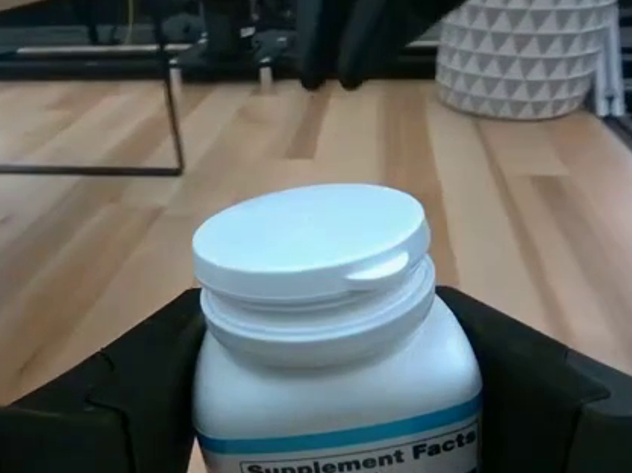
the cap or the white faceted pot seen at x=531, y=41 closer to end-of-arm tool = cap
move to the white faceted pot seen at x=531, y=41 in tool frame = right by 0.198 m / up by 0.063 m / forward by 0.321 m
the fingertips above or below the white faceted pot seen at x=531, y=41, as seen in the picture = below
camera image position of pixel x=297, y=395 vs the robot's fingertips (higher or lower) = lower
